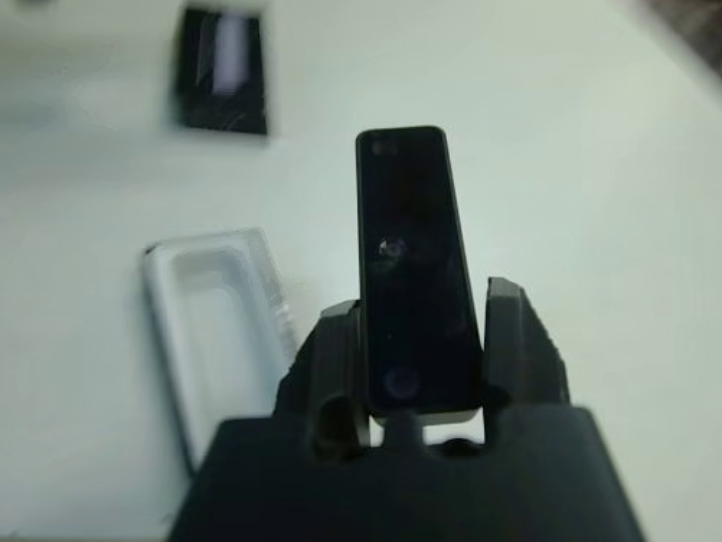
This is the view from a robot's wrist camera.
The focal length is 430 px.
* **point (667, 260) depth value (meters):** 0.291
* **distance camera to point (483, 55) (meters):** 0.419
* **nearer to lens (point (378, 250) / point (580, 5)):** point (378, 250)
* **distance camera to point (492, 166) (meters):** 0.320
